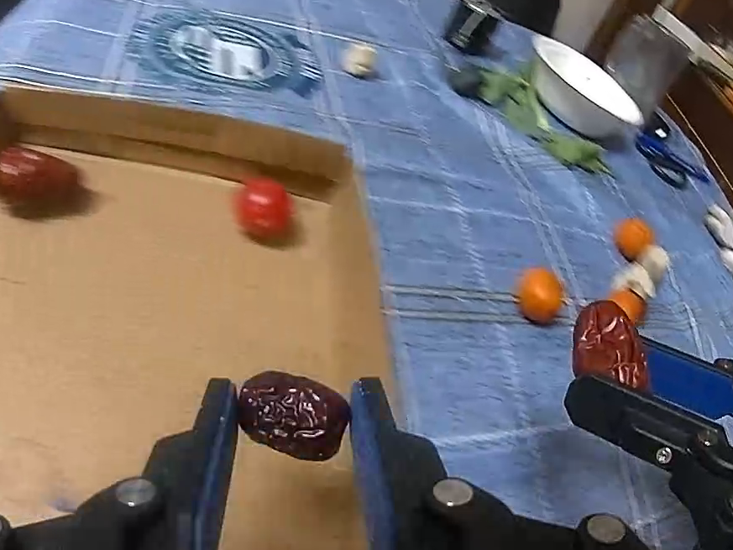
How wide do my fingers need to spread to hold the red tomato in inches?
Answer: roughly 1.1 inches
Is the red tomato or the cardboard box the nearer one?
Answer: the cardboard box
